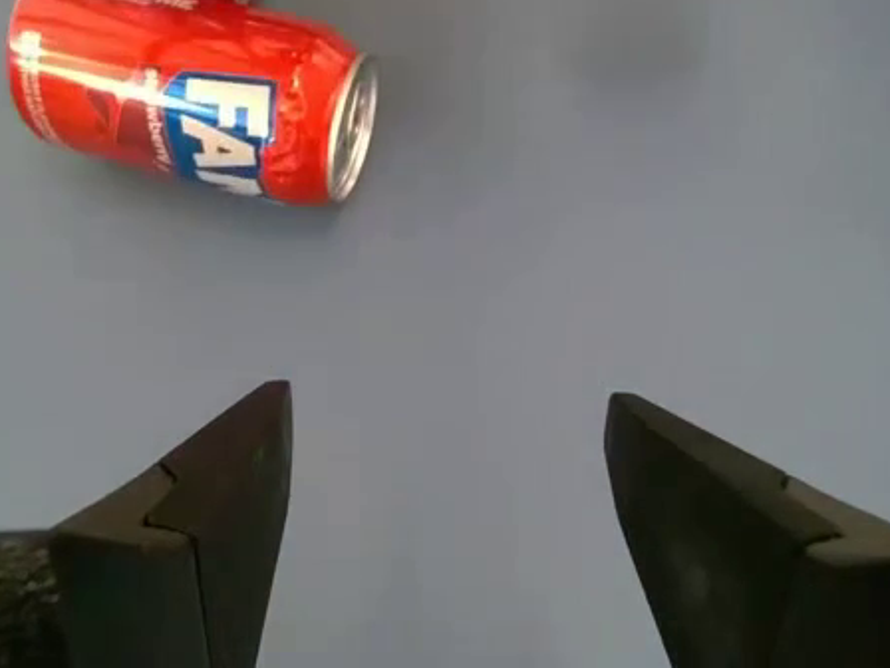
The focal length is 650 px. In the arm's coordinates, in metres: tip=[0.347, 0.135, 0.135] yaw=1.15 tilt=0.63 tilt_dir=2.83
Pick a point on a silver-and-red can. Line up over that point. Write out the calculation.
Silver-and-red can: pixel (195, 88)
Spot straight below the gripper: (450, 458)
Gap right in the picture ≈ -0.080 m
Gap up in the picture ≈ 0.113 m
Picture right, in the arm's axes = (cos(yaw), sin(yaw)) = (cos(1.15), sin(1.15)) = (0.408, 0.913)
Picture up, in the arm's axes = (-sin(yaw), cos(yaw)) = (-0.913, 0.408)
Move = gap right * picture right + gap up * picture up = -0.080 * (0.408, 0.913) + 0.113 * (-0.913, 0.408) = (-0.136, -0.027) m
Target = tip + move = (0.347, 0.135) + (-0.136, -0.027) = (0.211, 0.108) m
Distance to move = sqrt((-0.136)^2 + (-0.027)^2) = 0.139 m
Already lined up (within 0.02 m)? 0.139 >= 0.02, so no
